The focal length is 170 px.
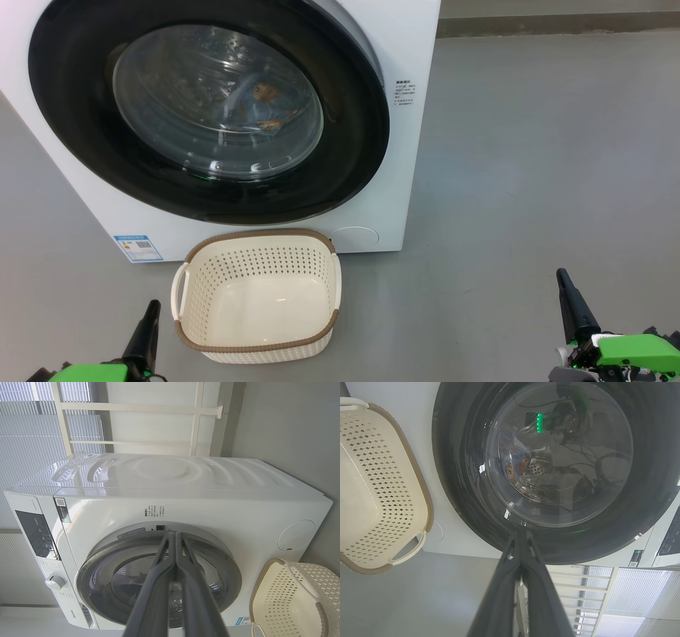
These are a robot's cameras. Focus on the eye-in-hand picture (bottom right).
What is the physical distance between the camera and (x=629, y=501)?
31.2 cm

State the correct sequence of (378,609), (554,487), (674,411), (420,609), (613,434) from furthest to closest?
(420,609) → (378,609) → (554,487) → (613,434) → (674,411)

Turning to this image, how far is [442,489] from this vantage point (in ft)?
1.440

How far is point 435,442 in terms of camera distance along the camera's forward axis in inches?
13.13

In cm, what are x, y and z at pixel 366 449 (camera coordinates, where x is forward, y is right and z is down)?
(39.5, -32.2, -13.6)

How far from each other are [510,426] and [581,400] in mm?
136

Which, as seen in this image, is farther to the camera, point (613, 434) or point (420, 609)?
point (420, 609)

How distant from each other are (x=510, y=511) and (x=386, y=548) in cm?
28.5

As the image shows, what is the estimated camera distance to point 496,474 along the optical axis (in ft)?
1.241

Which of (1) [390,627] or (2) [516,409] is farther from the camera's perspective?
(1) [390,627]

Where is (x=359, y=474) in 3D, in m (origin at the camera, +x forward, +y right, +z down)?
(0.422, -0.358, -0.084)

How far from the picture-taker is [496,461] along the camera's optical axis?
36.6 cm

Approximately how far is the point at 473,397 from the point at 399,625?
64.1 centimetres

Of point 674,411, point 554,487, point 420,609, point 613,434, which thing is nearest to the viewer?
point 674,411

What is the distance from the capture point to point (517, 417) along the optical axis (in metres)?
0.321

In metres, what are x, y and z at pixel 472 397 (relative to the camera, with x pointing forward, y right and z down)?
(0.283, -0.062, -0.188)

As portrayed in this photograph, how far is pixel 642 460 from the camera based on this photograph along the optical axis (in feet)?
0.903

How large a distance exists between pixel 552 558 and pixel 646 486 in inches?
9.53

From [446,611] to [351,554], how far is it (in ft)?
1.696

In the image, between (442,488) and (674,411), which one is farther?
(442,488)

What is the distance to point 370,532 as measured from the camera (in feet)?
1.430

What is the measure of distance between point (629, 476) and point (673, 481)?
6.8 centimetres

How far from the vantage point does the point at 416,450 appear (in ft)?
1.305
